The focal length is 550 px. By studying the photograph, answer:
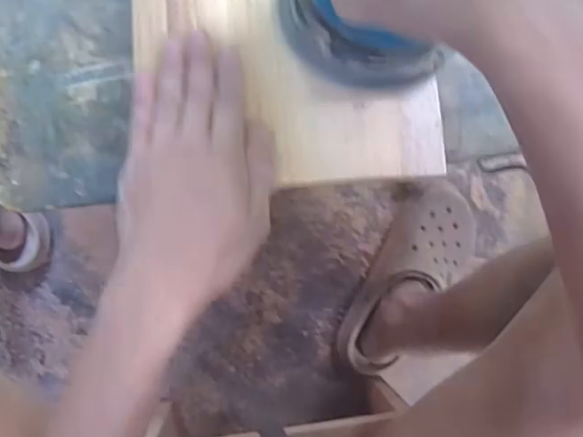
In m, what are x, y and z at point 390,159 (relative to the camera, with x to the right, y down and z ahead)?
(0.063, -0.039, 0.352)

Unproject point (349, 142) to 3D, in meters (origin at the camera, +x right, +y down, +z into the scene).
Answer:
(0.036, -0.049, 0.352)

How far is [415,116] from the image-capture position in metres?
0.353

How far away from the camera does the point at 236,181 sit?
0.314m

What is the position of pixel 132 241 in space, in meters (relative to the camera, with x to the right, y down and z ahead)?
(-0.089, 0.011, 0.301)

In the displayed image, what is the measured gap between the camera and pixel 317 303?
0.723 meters

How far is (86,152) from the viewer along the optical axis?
0.369m

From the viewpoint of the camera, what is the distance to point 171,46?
34.1 centimetres

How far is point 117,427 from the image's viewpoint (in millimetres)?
270

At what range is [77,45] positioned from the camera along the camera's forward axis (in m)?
0.370

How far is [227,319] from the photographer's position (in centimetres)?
71.5

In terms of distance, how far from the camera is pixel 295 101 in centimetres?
34.9
